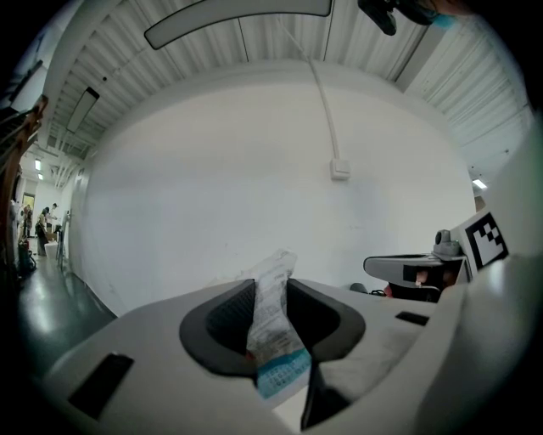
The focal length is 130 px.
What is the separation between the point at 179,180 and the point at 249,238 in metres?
0.511

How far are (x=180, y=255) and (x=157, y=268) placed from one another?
0.692ft

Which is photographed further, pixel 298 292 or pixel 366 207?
pixel 366 207

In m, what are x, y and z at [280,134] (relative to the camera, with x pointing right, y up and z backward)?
(0.044, 0.433, -0.601)

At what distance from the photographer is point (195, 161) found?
0.614 metres

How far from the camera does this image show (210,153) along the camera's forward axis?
0.613 meters

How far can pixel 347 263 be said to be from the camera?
516mm

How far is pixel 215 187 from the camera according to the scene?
589 mm

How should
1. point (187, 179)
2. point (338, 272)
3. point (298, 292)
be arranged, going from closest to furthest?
point (298, 292) < point (338, 272) < point (187, 179)

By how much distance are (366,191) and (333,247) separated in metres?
0.332

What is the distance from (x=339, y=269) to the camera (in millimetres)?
516

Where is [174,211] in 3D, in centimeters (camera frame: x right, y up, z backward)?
(-52.2, 3.0, -58.9)

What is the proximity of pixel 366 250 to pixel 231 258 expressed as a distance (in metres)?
0.630

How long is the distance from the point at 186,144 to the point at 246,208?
57.5cm

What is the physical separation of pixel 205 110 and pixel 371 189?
3.654ft

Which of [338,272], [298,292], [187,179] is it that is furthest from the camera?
[187,179]

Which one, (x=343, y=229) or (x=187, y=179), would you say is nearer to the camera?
(x=343, y=229)

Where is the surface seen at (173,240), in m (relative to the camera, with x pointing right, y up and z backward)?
(-0.518, -0.118, -0.574)

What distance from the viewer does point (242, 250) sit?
1.805ft

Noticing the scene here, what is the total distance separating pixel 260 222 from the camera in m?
0.559

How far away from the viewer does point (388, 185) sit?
1.783 feet

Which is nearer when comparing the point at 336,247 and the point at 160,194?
the point at 336,247

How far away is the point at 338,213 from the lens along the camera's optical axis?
54.4cm
